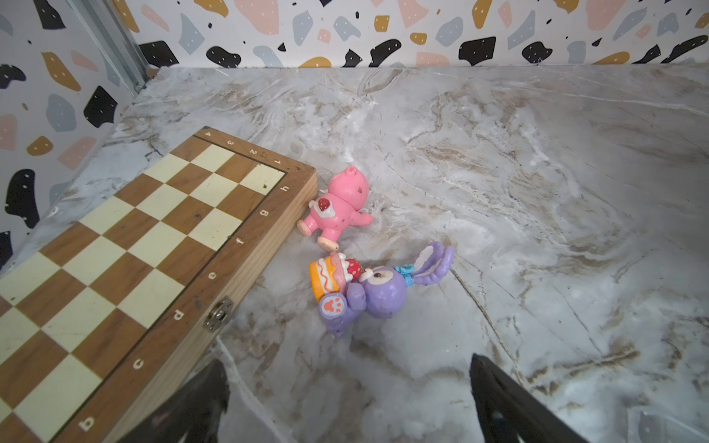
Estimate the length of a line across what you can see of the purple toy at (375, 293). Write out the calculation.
Actual size ≈ 8.1 cm
Edges: (321, 316), (451, 263)
Size in pixels = √((451 − 321)² + (316 − 263)²) = 140 px
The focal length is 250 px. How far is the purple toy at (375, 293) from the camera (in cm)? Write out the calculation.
Distance from the camera = focal length × actual size / size in pixels = 250 × 8.1 / 140 = 14.5 cm
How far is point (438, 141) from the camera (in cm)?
27.2
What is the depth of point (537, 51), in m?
0.40
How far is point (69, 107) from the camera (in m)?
0.30
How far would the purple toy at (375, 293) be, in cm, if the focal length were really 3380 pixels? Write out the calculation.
Distance from the camera = focal length × actual size / size in pixels = 3380 × 8.1 / 140 = 195.6 cm
